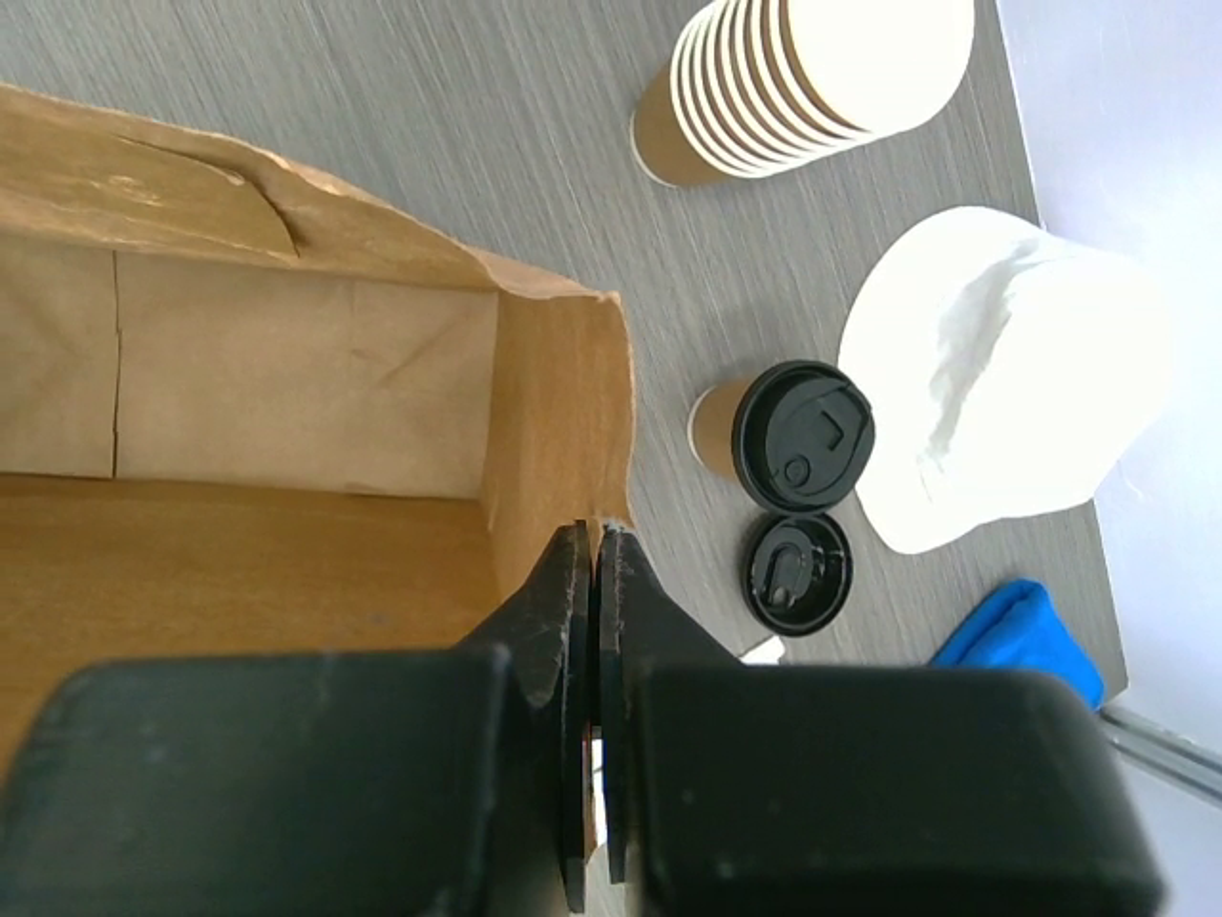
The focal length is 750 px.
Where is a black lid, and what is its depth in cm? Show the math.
Pixel: (804, 421)
Edge pixels: (803, 362), (803, 514)
Apparent span = 514 − 362 = 152 px
True span ≈ 8.6 cm
Distance = focal length × true span / apparent span = 750 × 8.6 / 152 = 42.4 cm
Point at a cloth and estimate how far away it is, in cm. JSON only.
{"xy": [1016, 631], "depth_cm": 58.4}
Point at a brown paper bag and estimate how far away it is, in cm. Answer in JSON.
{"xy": [302, 421], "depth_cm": 39.7}
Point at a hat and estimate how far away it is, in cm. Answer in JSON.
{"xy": [1007, 348], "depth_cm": 45.2}
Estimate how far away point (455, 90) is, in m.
0.421
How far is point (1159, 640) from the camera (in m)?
0.648
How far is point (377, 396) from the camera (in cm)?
40.5
